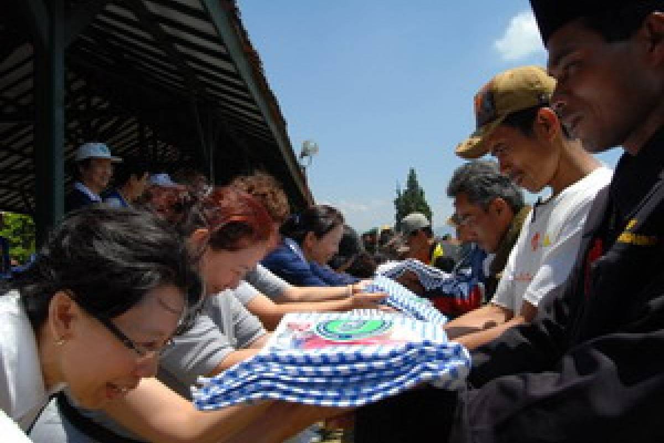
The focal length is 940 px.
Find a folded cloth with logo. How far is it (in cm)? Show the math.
Location: (340, 362)
Edges: (192, 389), (461, 346)
Size in pixels = √((461 - 192)² + (389 - 346)²) = 272 px
Real size ≈ 43.6 cm
Distance = focal length · real size / size in pixels = 940 · 43.6 / 272 = 150.7 cm
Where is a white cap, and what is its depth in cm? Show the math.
Location: (95, 152)
Edges: (76, 150), (122, 159)
Size in pixels = √((122 - 76)² + (159 - 150)²) = 47 px
Real size ≈ 22.9 cm
Distance = focal length · real size / size in pixels = 940 · 22.9 / 47 = 458.0 cm
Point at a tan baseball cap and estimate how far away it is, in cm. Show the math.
Location: (505, 103)
Edges: (456, 150), (542, 68)
Size in pixels = √((542 - 456)² + (150 - 68)²) = 119 px
Real size ≈ 26.7 cm
Distance = focal length · real size / size in pixels = 940 · 26.7 / 119 = 210.9 cm
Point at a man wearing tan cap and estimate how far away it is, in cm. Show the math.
Location: (531, 170)
Edges: (519, 323), (537, 66)
Size in pixels = √((537 - 519)² + (323 - 66)²) = 258 px
Real size ≈ 58.6 cm
Distance = focal length · real size / size in pixels = 940 · 58.6 / 258 = 213.5 cm
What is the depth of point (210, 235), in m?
2.208
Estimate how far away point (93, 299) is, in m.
1.695
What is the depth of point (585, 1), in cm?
157.8
